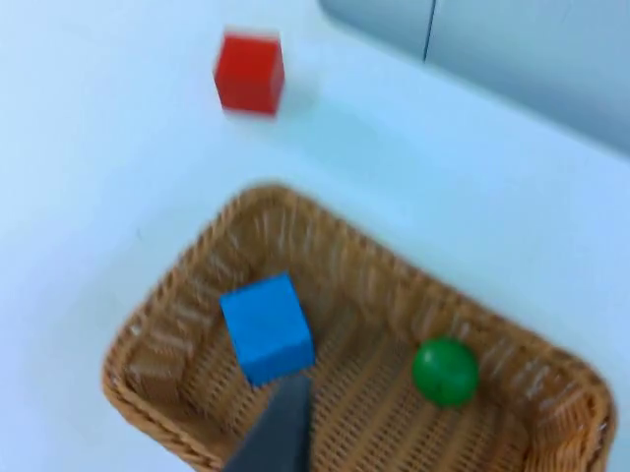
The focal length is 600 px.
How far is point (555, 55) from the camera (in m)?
0.52
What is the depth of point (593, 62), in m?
0.50
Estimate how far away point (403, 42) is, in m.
0.60
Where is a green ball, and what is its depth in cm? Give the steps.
Position in the image: (445, 371)
Endpoints: (445, 336), (445, 406)
Size in the image = 406 - 336 = 70 px
Real size ~ 4.6 cm
Depth = focal length * real size / size in the image = 600 * 4.6 / 70 = 39.4 cm
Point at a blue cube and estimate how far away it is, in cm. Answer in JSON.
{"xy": [266, 326], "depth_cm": 39.0}
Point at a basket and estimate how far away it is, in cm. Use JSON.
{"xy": [148, 334], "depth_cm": 40.1}
